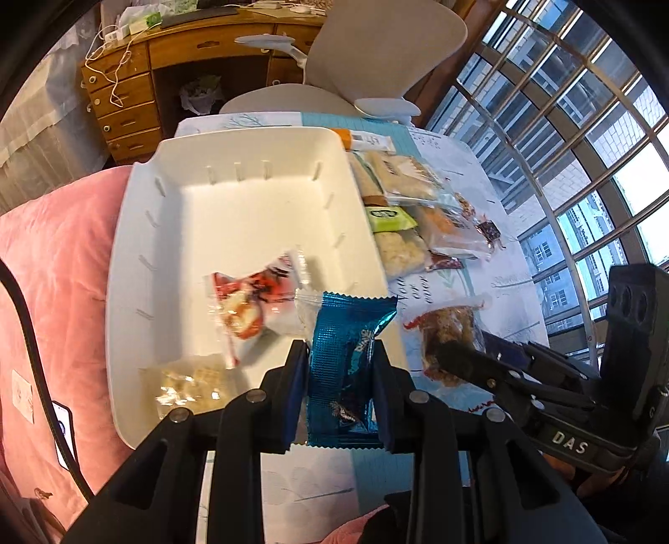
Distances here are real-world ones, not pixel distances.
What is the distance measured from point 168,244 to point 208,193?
0.09m

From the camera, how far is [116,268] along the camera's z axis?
0.577 ft

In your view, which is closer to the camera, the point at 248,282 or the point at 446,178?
the point at 248,282

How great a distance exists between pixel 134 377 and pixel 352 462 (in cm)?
25.1

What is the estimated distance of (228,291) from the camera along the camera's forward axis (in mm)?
231

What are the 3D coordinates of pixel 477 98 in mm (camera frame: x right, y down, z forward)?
(470, -601, 578)

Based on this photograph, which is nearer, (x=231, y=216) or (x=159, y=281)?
(x=159, y=281)

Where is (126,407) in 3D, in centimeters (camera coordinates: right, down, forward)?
(-17.2, 10.3, 14.5)

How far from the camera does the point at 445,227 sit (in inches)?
12.52

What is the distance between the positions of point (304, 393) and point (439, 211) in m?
0.32

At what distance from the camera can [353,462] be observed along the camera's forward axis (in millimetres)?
251

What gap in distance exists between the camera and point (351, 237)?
28.0 centimetres

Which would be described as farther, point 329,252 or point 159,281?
point 329,252

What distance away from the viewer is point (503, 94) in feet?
1.60

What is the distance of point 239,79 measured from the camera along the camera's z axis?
3.353 ft

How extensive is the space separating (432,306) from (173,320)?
1.104ft

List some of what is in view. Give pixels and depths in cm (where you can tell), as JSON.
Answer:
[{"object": "wooden desk", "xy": [168, 63]}, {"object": "pink cushion", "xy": [54, 273]}, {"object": "red-and-white packet", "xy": [251, 305], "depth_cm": 22.7}, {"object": "chair", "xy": [377, 54]}, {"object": "blue foil snack packet", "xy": [346, 347], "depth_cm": 11.2}, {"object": "clear pale snack bag", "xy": [189, 383]}]

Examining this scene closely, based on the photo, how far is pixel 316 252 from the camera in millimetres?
324
